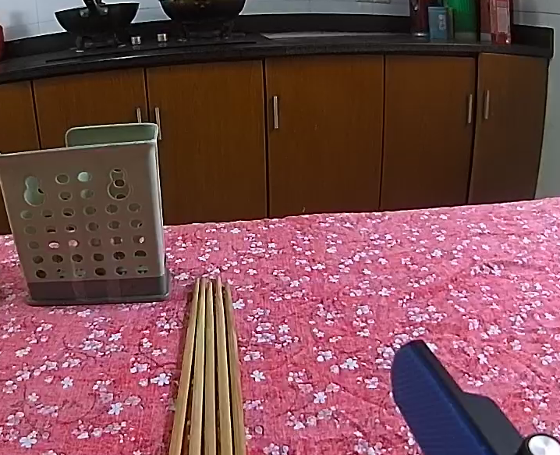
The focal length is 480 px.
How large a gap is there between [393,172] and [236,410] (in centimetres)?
153.1

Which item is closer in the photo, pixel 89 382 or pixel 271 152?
pixel 89 382

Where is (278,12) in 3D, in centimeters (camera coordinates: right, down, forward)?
(1.7, -93.0, 195.0)

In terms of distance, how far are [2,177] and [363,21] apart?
6.581ft

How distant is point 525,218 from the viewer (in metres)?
0.576

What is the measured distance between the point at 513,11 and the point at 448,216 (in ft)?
5.792

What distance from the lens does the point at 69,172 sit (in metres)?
0.341

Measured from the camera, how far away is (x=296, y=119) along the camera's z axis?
1.575 metres

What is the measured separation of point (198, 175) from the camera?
1594mm

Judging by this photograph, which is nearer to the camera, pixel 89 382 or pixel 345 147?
pixel 89 382

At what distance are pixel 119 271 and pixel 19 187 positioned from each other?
111 mm

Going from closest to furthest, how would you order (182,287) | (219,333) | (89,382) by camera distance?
1. (89,382)
2. (219,333)
3. (182,287)

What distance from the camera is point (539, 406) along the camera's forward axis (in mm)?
278

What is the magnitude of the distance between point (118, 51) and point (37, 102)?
1.071 feet

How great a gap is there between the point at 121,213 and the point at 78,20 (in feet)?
4.668

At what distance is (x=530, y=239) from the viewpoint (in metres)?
0.523

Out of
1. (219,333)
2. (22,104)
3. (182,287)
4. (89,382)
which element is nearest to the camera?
(89,382)

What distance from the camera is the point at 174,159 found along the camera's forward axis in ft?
5.091

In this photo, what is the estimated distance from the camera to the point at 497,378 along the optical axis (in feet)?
1.010

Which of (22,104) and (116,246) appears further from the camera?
(22,104)

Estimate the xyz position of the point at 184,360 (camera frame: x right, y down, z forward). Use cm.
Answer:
(-6.5, 9.5, 32.7)

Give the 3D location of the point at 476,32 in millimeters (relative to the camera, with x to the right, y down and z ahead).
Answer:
(894, -829, 1873)

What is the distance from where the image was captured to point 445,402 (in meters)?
0.089
